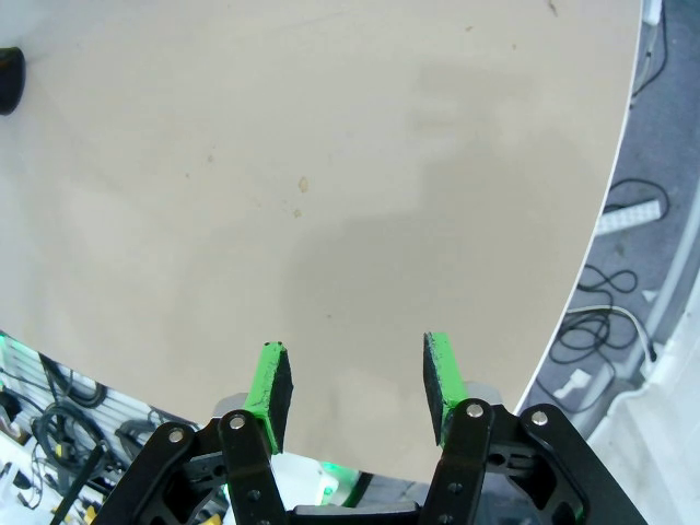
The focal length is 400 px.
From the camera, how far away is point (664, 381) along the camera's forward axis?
1.070 metres

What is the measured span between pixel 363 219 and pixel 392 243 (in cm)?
2.8

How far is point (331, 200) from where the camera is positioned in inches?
11.29

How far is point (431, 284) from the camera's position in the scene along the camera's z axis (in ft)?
0.985

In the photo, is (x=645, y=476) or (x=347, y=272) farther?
(x=645, y=476)

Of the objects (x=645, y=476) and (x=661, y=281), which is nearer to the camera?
(x=645, y=476)

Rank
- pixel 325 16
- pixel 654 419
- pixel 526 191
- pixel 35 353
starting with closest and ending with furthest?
pixel 325 16 < pixel 526 191 < pixel 35 353 < pixel 654 419

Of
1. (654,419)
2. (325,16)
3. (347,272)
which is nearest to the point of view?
(325,16)

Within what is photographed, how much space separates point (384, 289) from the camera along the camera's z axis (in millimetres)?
307

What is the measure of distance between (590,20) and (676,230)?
1262 mm

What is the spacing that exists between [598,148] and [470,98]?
103 millimetres

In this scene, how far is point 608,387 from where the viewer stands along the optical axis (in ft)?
4.215

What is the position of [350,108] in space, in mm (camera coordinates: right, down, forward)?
(0, -112, 260)

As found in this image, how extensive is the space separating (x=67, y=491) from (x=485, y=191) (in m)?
1.017

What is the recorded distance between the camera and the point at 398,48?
0.785 ft

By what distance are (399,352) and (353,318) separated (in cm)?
4.9

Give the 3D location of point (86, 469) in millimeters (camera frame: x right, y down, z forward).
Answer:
(-584, 441, 660)

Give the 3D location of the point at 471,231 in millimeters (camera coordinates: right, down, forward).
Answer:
(89, -29, 280)

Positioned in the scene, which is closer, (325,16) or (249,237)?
(325,16)

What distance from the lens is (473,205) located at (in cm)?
27.3

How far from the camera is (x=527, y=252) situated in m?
0.279

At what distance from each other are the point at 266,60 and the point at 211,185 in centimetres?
10.5

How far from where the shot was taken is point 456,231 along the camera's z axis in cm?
28.2
